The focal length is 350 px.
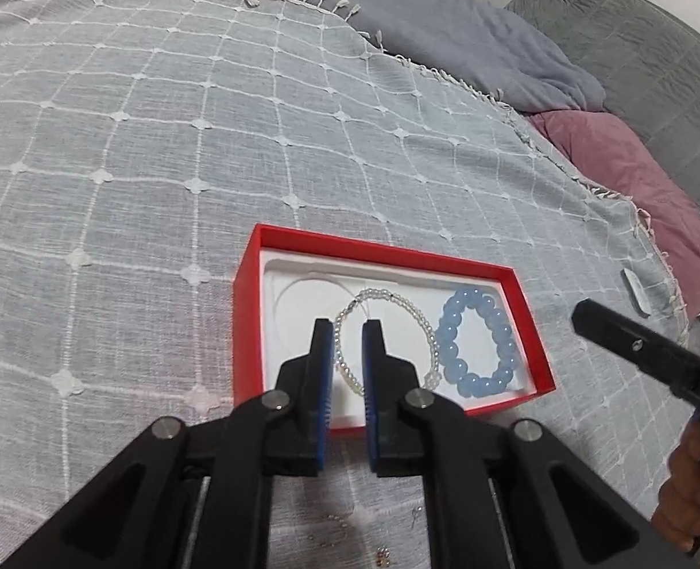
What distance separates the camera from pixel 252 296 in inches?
5.51

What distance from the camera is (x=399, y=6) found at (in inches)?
27.58

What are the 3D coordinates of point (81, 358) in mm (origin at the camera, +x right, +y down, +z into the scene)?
(-131, 41, 135)

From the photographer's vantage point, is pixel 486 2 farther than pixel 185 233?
Yes

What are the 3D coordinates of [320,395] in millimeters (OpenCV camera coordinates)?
(-7, 29, 88)

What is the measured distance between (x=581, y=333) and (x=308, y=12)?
58.6 cm

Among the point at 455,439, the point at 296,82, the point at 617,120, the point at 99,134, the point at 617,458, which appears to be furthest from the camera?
the point at 617,120

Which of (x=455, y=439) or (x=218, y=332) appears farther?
(x=218, y=332)

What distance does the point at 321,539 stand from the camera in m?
0.144

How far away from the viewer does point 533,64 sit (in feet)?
2.596

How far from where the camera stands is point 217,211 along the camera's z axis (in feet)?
0.702

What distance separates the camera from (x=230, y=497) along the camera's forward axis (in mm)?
55

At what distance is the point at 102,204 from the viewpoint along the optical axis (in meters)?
0.178

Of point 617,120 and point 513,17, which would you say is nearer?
point 617,120

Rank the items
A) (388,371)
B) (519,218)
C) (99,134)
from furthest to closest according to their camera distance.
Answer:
(519,218) → (99,134) → (388,371)

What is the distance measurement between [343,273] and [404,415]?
0.111m

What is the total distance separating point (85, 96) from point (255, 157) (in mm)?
170

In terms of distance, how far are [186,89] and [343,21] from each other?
1.181 feet

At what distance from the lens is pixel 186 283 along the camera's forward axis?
182mm

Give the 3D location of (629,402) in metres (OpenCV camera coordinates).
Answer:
(0.331, 0.153, 0.309)

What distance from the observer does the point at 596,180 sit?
2.071 feet

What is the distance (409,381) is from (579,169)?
2.655 feet

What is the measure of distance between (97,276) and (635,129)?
4.094 ft
